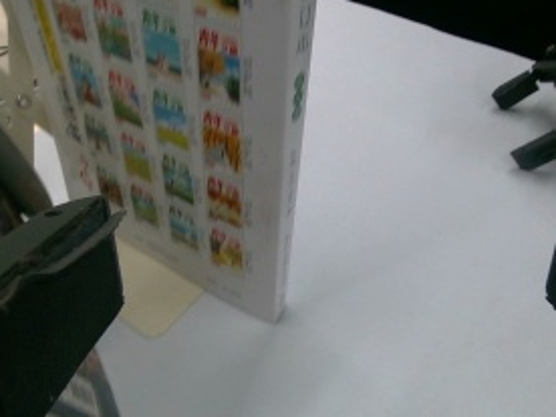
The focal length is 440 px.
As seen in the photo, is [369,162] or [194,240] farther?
[369,162]

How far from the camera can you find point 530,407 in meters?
0.234

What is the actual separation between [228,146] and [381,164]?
0.207 m

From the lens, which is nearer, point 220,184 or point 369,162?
point 220,184

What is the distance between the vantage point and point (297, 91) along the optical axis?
17.7cm

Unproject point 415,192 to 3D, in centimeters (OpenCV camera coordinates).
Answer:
(11.5, -1.3, 35.6)

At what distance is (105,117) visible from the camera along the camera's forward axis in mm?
256

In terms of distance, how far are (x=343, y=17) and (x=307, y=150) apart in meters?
0.293

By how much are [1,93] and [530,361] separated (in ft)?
1.182

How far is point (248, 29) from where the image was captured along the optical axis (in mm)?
168

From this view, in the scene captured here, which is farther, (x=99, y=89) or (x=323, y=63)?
(x=323, y=63)

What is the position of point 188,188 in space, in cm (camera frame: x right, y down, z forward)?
(-4.9, -1.1, 24.5)

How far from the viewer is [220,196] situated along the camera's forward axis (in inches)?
9.15

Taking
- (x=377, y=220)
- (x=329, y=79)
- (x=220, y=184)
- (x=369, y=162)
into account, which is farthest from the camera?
(x=329, y=79)

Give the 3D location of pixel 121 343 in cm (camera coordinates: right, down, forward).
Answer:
(-9.5, 8.3, 27.2)

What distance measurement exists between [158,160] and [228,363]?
12.5 cm

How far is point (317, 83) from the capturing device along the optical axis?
1.564 ft

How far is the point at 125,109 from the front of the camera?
24.1 centimetres

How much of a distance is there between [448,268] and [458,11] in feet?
3.685

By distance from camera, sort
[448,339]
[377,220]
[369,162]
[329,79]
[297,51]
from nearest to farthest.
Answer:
[297,51] < [448,339] < [377,220] < [369,162] < [329,79]

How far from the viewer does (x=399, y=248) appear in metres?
0.315

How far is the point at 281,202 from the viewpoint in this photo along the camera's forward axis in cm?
21.0

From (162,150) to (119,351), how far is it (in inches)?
4.93
